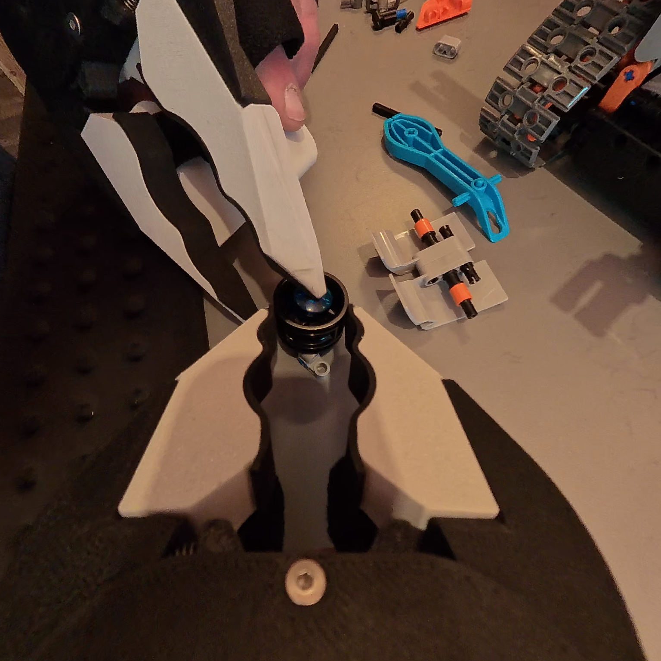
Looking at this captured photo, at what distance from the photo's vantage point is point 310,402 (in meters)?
0.158

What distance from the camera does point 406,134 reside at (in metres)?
0.204

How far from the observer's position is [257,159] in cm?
11.0

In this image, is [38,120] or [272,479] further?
[38,120]

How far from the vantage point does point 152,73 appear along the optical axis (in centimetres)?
11.0

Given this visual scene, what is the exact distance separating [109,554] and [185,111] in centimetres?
12.2

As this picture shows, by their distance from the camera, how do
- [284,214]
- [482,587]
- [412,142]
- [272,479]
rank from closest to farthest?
1. [482,587]
2. [284,214]
3. [272,479]
4. [412,142]

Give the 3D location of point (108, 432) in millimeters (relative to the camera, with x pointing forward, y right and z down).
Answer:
(136, -92, 43)

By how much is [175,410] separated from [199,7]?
0.356 feet

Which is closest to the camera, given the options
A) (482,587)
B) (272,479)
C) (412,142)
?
(482,587)

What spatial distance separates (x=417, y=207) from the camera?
7.74 inches

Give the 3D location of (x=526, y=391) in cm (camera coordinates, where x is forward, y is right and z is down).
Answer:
(15.6, 8.5, 2.7)

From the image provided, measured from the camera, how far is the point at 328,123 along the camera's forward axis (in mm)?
225

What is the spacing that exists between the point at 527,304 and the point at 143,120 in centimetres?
18.4

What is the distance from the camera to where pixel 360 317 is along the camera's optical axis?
0.402ft

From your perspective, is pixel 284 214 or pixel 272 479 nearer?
pixel 284 214

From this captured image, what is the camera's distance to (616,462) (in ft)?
0.473

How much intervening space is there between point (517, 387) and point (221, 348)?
129 mm

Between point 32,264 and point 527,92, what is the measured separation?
0.255 m

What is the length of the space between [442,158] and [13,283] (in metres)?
0.230

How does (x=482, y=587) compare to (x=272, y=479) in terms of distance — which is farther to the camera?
(x=272, y=479)

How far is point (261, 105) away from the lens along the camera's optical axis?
107 millimetres

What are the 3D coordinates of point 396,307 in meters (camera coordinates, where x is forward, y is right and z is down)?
(0.175, 0.032, -0.011)
